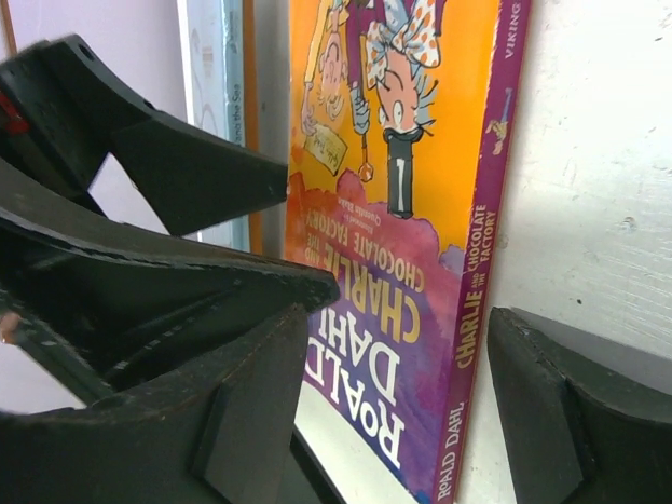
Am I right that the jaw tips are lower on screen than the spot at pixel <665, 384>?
No.
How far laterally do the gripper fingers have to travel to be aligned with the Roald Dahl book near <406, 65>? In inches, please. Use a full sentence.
The lateral offset of the Roald Dahl book near <406, 65> from the gripper fingertips is 0.1in to the right.
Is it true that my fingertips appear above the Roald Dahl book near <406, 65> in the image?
No.
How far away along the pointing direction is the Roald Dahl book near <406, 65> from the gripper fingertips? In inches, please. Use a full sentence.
Depth-wise, along the approach, the Roald Dahl book near <406, 65> lies in front of the fingers by 2.5in.
